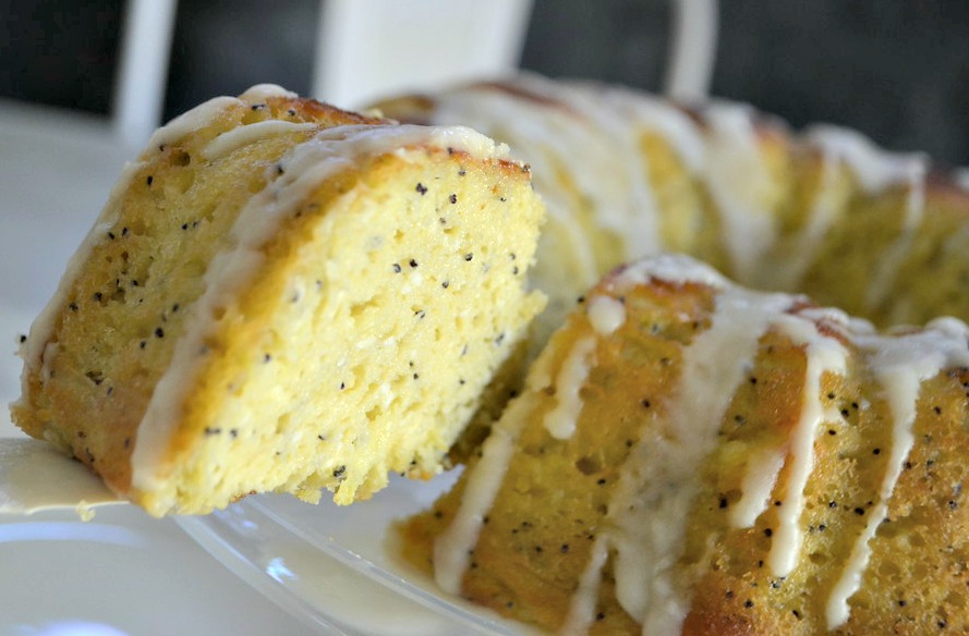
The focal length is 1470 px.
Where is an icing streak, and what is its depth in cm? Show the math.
Location: (250, 259)
Edges: (132, 485), (384, 125)
Apparent span = sqrt((384 - 132)^2 + (485 - 125)^2) = 439 px
True span: about 7.4 cm
Distance = focal length * true span / apparent span = 1470 * 7.4 / 439 = 24.8 cm
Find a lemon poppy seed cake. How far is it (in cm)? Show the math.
Location: (282, 304)
Edges: (16, 417), (535, 199)
Apparent span = sqrt((535 - 16)^2 + (417 - 199)^2) = 563 px
True span: about 10.0 cm
Distance = focal length * true span / apparent span = 1470 * 10.0 / 563 = 26.1 cm
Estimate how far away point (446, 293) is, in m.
0.280
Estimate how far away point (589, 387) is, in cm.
29.6
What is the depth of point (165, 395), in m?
0.241
